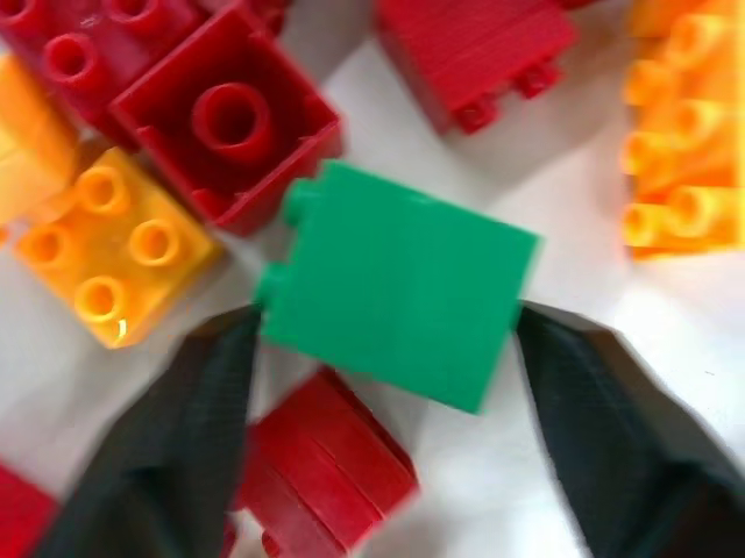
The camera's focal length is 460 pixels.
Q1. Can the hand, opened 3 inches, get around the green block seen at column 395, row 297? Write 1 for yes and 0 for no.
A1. 1

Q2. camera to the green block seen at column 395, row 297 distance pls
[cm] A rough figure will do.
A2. about 9 centimeters

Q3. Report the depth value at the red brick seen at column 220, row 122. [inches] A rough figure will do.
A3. about 4 inches

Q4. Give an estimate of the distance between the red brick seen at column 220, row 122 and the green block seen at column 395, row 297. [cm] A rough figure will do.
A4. about 5 centimeters

